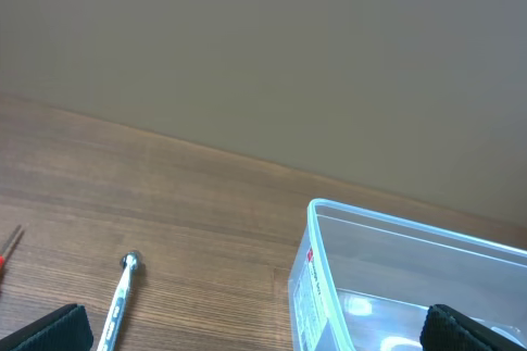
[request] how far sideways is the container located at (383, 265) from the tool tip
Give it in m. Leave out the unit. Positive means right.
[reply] 0.130
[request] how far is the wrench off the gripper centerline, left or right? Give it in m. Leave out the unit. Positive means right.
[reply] -0.113
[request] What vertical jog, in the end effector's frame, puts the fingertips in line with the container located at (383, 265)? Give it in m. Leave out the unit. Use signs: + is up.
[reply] -0.157
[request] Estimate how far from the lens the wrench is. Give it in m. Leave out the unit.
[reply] 0.313
